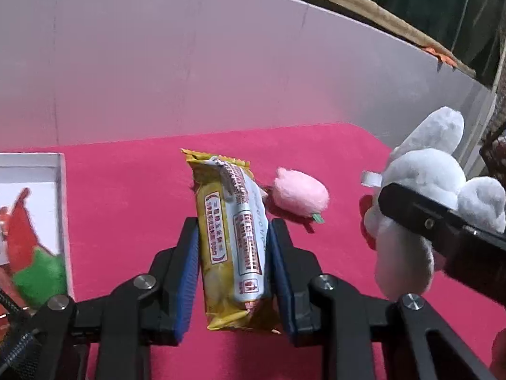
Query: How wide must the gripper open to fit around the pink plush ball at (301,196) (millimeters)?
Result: 52 millimeters.
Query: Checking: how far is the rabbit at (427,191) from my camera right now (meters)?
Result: 0.128 meters.
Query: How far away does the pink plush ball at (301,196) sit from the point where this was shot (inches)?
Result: 13.6 inches.
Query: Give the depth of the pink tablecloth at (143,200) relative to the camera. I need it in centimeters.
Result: 32.8 centimeters.
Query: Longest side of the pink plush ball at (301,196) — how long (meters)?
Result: 0.075 meters.
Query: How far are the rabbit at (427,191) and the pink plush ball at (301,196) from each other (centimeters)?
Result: 22.2 centimeters.
